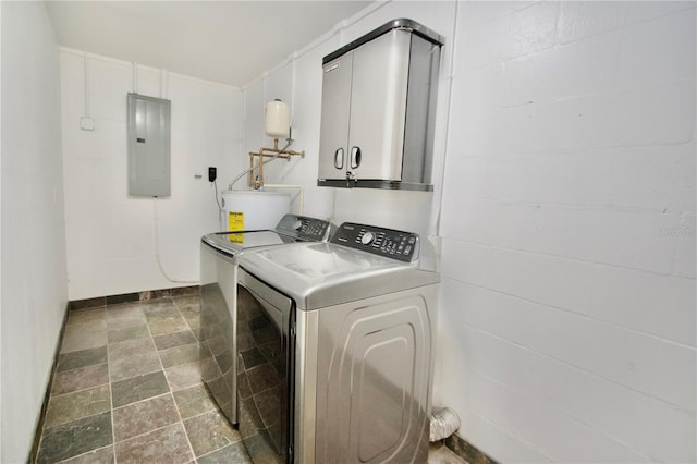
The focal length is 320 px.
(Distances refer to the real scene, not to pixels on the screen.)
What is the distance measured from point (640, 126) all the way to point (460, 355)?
1.09 meters

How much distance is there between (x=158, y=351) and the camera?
2.39m

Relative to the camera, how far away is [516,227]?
126 cm

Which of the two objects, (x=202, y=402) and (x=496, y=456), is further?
(x=202, y=402)

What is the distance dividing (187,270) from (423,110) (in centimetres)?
313

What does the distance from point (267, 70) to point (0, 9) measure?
2.07m

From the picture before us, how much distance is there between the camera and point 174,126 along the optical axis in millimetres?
3287

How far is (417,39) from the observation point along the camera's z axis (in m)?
1.39

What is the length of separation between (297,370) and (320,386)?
10 centimetres

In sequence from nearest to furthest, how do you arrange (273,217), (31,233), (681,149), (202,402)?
(681,149) → (31,233) → (202,402) → (273,217)

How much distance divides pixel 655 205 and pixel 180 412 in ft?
7.50

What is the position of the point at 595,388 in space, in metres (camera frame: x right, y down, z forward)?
(0.83, 0.53, 1.07)

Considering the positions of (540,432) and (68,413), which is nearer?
(540,432)

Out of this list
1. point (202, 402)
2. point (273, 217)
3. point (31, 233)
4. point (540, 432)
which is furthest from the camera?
point (273, 217)

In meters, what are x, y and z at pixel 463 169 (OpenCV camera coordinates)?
(0.52, -0.28, 1.44)

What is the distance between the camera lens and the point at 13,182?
4.16 ft

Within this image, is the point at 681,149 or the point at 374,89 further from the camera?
the point at 374,89

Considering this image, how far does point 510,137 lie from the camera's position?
1.27 m

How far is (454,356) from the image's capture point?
4.90ft

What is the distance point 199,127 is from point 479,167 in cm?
309

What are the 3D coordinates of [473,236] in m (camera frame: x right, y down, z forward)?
(0.55, 0.02, 1.41)

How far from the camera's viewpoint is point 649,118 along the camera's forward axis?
0.95 meters

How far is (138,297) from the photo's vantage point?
10.9 feet
